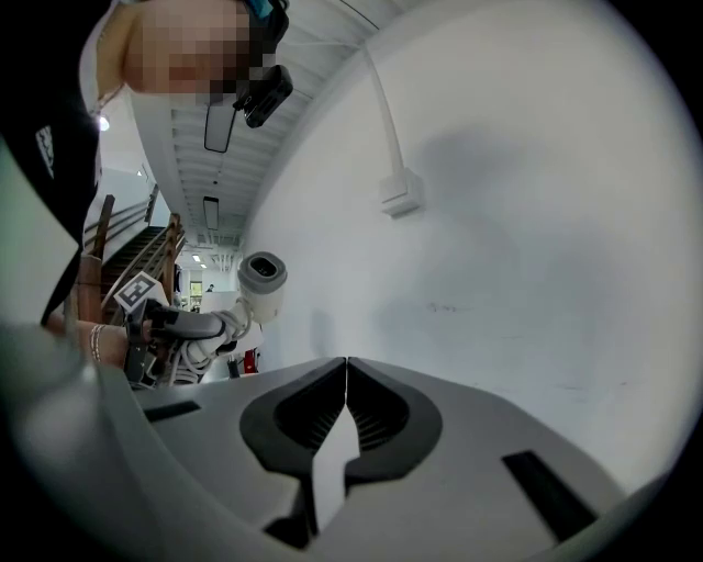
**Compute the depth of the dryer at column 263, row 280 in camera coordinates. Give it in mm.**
213 millimetres.

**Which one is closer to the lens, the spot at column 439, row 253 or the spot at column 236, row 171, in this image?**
The spot at column 439, row 253.

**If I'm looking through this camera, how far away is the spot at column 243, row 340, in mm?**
408 millimetres.

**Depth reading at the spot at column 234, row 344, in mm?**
227 millimetres.

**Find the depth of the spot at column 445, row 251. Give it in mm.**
305 millimetres.

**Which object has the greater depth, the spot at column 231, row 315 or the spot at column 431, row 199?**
The spot at column 431, row 199.

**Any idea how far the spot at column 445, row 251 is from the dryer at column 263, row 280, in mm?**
328 millimetres.

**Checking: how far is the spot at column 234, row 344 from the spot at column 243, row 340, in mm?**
227 millimetres.

